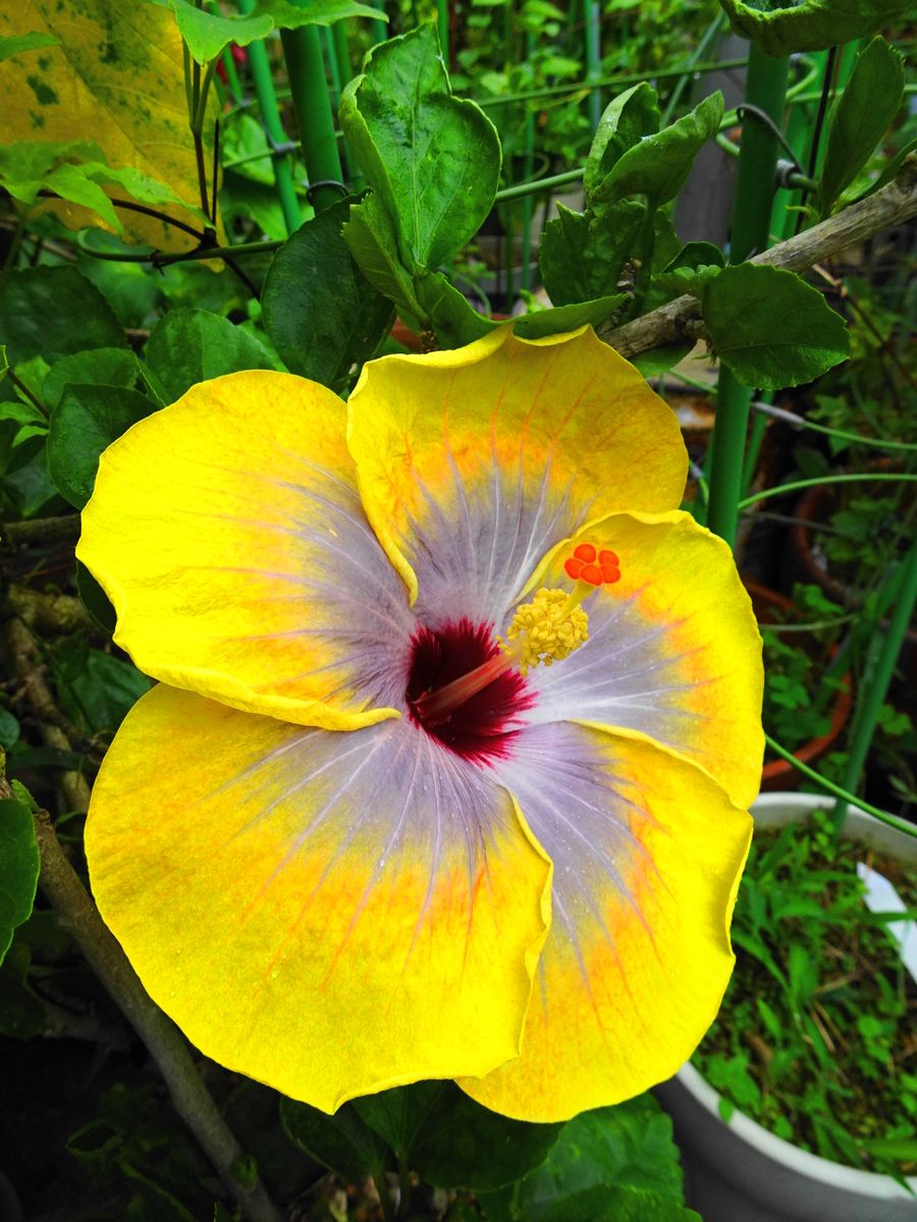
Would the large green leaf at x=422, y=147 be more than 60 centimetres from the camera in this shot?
nope
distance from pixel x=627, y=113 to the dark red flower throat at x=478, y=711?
about 14.0 centimetres
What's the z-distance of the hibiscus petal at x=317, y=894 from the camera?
about 22.7 centimetres
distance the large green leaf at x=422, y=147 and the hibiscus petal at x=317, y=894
about 15.6 centimetres
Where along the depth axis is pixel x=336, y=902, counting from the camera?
about 22.8 centimetres
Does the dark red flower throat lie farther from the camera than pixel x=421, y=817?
yep
